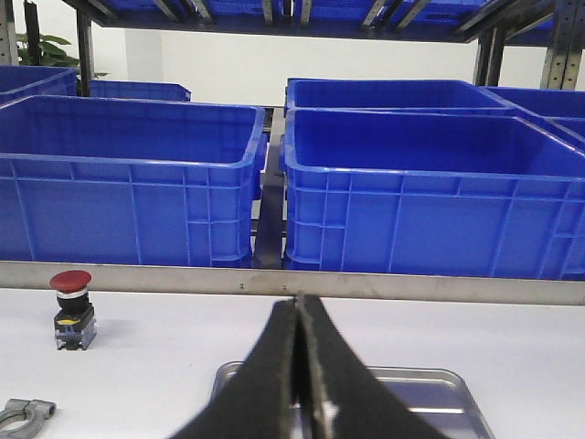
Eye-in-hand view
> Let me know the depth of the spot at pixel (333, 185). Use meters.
0.543 m
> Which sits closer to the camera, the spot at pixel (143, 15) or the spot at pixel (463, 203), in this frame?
the spot at pixel (463, 203)
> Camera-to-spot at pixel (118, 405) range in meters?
0.396 m
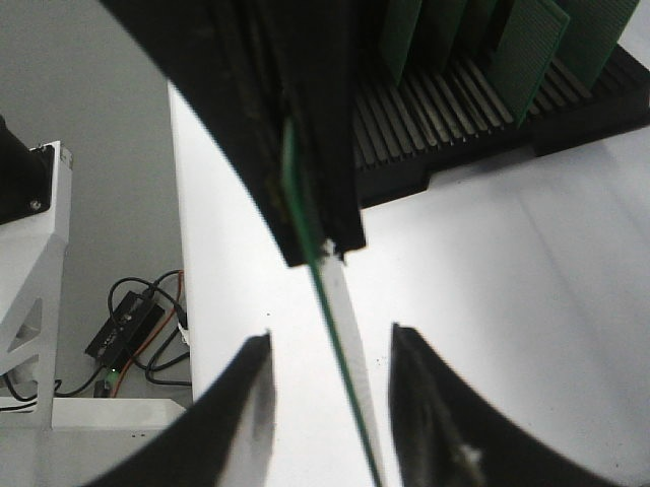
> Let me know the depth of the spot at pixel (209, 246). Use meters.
0.393 m
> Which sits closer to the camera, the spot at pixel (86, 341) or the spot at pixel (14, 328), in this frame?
the spot at pixel (14, 328)
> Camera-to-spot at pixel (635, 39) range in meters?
0.422 m
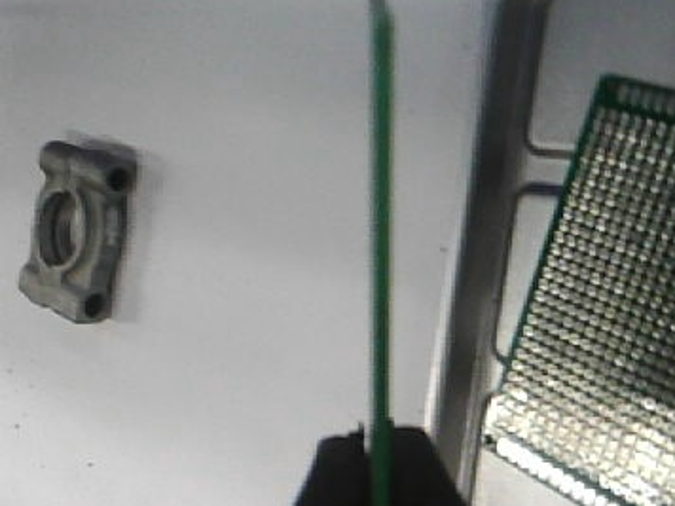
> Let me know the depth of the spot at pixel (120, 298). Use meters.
0.293 m
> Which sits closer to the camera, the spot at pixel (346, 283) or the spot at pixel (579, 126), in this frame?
the spot at pixel (579, 126)
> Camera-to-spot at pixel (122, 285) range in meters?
0.292 m
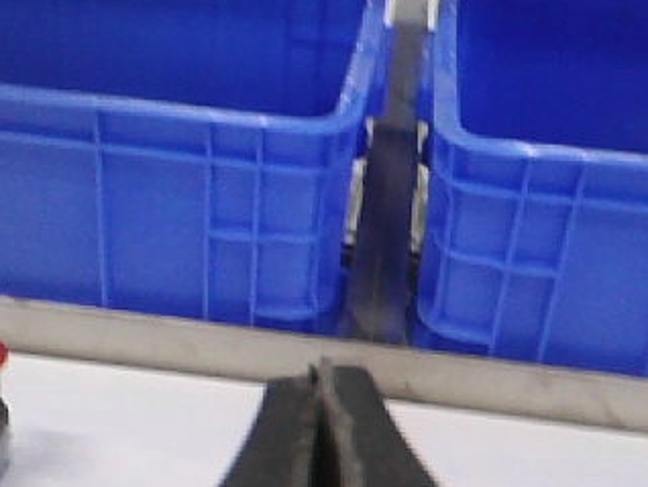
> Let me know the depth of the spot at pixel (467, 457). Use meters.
0.573 m
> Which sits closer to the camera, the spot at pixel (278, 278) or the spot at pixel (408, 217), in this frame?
the spot at pixel (278, 278)
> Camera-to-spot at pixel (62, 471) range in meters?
0.535 m
